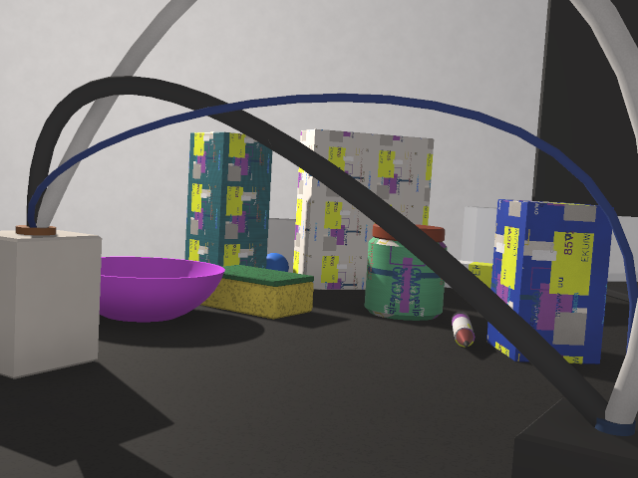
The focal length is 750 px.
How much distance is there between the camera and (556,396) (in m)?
0.535

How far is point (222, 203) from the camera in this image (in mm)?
914

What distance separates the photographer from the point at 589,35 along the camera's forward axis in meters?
0.970

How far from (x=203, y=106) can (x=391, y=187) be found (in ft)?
1.820

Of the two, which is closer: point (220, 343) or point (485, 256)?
point (220, 343)

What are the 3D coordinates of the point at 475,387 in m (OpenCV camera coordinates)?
(0.113, 0.108, 0.546)

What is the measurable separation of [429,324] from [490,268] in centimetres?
29.2

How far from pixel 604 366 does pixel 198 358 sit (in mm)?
339

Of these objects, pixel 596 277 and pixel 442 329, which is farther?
pixel 442 329

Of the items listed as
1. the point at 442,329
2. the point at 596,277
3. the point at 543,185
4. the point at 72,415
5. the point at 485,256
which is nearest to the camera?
the point at 72,415

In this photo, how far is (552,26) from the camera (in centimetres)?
96.0

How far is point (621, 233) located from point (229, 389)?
275mm

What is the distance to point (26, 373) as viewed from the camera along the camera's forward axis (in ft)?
1.657

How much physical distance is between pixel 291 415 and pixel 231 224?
49.3 cm

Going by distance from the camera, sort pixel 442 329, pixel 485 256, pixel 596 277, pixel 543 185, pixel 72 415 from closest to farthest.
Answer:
pixel 72 415, pixel 596 277, pixel 442 329, pixel 543 185, pixel 485 256

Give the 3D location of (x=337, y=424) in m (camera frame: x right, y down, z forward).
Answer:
(0.011, 0.110, 0.446)

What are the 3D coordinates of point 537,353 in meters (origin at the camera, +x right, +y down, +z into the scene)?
(0.101, 0.053, 0.348)

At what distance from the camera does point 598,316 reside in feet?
2.096

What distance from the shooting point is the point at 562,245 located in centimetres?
63.0

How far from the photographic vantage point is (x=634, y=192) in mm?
1002

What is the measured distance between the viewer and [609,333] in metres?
0.791

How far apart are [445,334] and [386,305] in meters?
0.083
